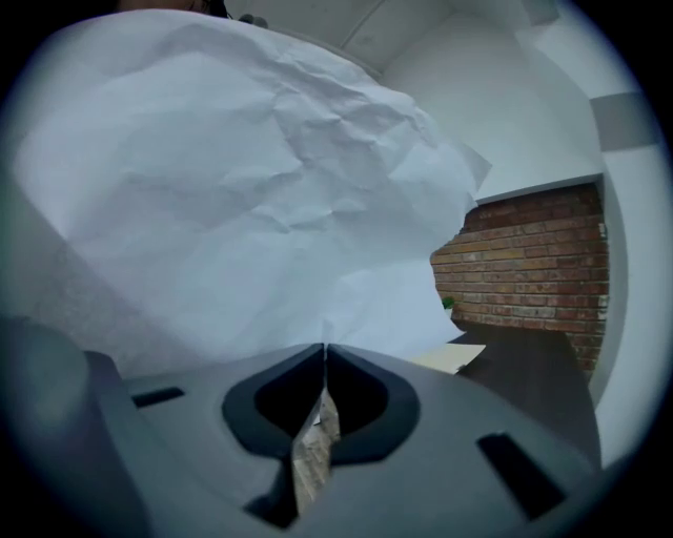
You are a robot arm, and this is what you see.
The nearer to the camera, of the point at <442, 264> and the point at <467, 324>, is the point at <467, 324>.
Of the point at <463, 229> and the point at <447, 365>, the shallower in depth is the point at <447, 365>.
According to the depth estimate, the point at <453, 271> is 33.8in from the camera.
